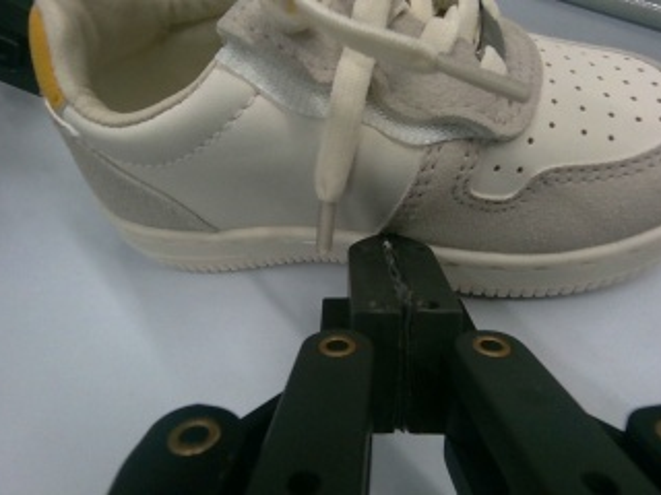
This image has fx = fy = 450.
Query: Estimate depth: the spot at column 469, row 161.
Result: 0.088 meters or so.
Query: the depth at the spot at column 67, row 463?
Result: It's about 0.113 meters away.
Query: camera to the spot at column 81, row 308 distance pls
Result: 0.139 meters from the camera.
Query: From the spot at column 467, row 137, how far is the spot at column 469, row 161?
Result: My estimate is 0.005 meters.
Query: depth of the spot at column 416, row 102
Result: Its depth is about 0.084 meters.
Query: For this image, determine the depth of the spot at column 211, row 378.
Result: It's about 0.118 meters away.
